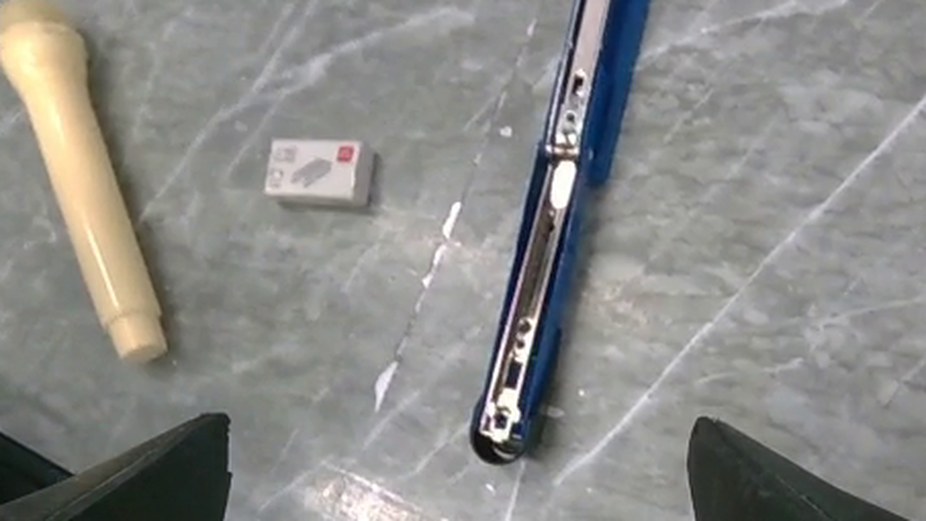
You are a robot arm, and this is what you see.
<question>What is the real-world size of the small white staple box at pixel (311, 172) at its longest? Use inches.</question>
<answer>close to 2.2in</answer>
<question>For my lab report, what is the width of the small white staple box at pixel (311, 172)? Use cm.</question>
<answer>Looks like 3.3cm.</answer>
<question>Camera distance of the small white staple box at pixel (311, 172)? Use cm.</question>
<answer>Estimated at 41.5cm.</answer>
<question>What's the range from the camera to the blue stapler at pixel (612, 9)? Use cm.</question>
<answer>Somewhere near 37.5cm.</answer>
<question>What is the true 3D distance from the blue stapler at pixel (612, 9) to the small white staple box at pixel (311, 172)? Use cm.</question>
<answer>I get 16.9cm.</answer>
